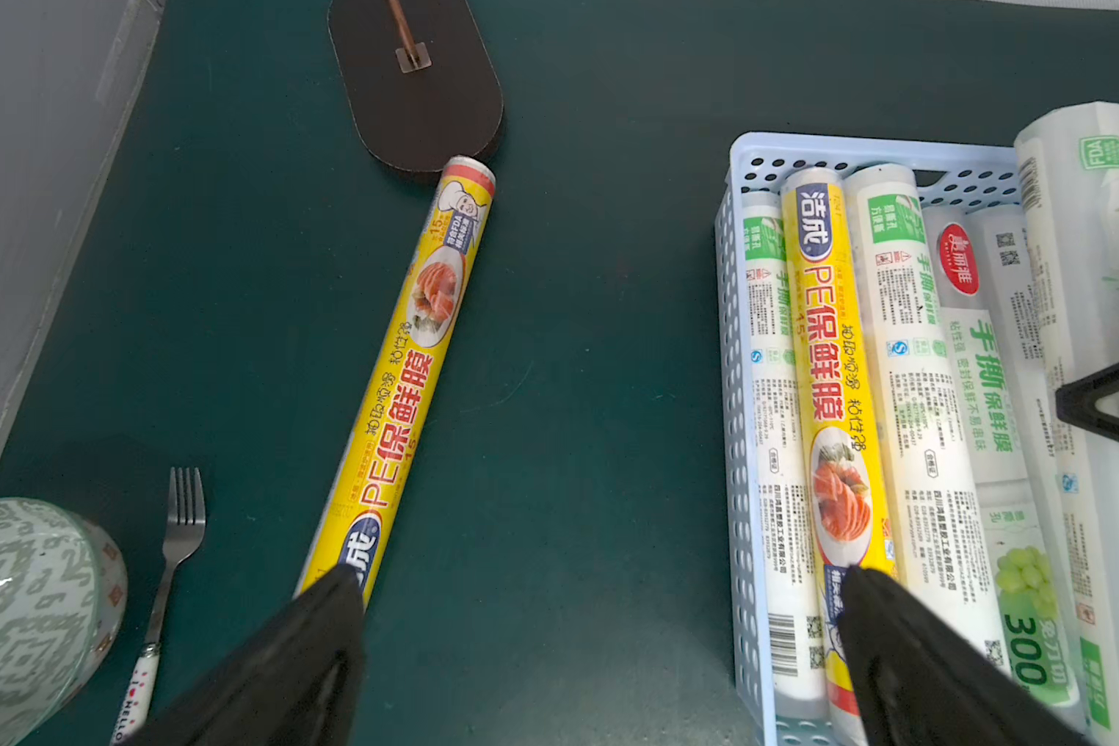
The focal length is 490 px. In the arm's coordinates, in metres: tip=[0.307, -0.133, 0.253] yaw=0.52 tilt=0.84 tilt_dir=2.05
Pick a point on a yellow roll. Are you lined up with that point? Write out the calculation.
Yellow roll: pixel (831, 386)
Where the gripper would land, going straight down: (593, 545)
Offset right in the image ≈ 0.135 m
Offset up in the image ≈ 0.081 m
Image right, in the arm's axes = (cos(yaw), sin(yaw)) = (cos(0.52), sin(0.52)) = (0.868, 0.497)
Image up, in the arm's axes = (-sin(yaw), cos(yaw)) = (-0.497, 0.868)
Move = offset right × image right + offset up × image up = 0.135 × (0.868, 0.497) + 0.081 × (-0.497, 0.868) = (0.077, 0.137) m
Goal = tip + move = (0.307, -0.133) + (0.077, 0.137) = (0.384, 0.004) m
Length of the move = √(0.077² + 0.137²) = 0.157 m
Lined up (within 0.02 m)? 0.157 ≥ 0.02, so no
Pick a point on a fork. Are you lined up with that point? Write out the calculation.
Fork: pixel (175, 555)
Where the gripper would land, going straight down: (593, 545)
Offset right in the image ≈ -0.260 m
Offset up in the image ≈ -0.004 m
Image right, in the arm's axes = (cos(yaw), sin(yaw)) = (cos(0.52), sin(0.52)) = (0.868, 0.497)
Image up, in the arm's axes = (-sin(yaw), cos(yaw)) = (-0.497, 0.868)
Move = offset right × image right + offset up × image up = -0.260 × (0.868, 0.497) + (-0.004) × (-0.497, 0.868) = (-0.224, -0.133) m
Goal = tip + move = (0.307, -0.133) + (-0.224, -0.133) = (0.083, -0.266) m
Length of the move = √((-0.224)² + (-0.133)²) = 0.261 m
Lined up (within 0.02 m)? 0.261 ≥ 0.02, so no
